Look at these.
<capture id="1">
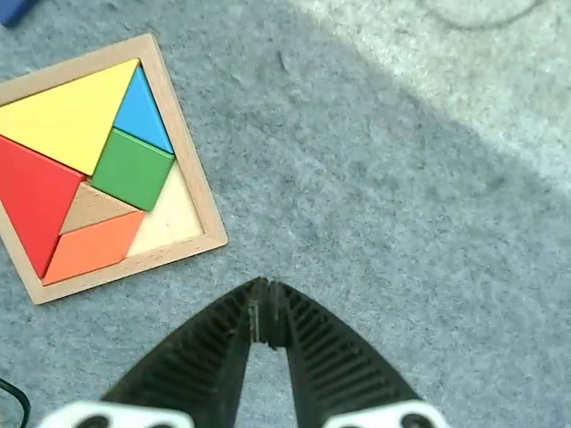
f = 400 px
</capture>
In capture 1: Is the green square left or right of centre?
left
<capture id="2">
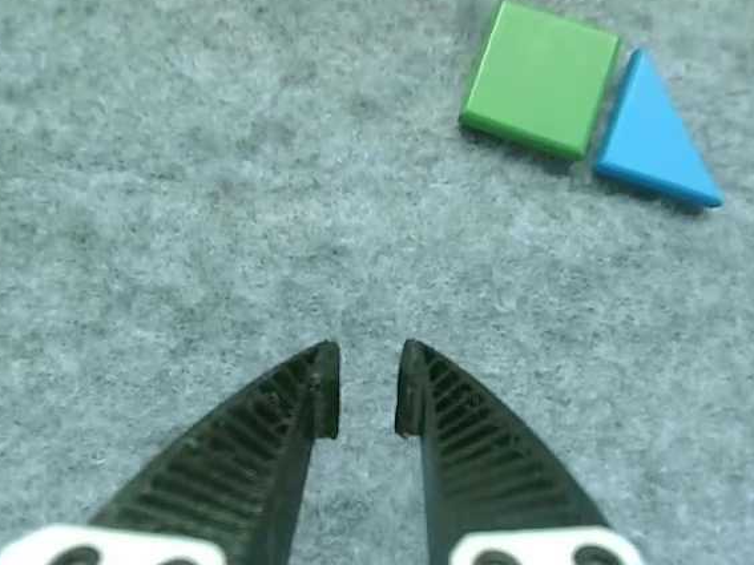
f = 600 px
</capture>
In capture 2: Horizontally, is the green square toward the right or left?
right
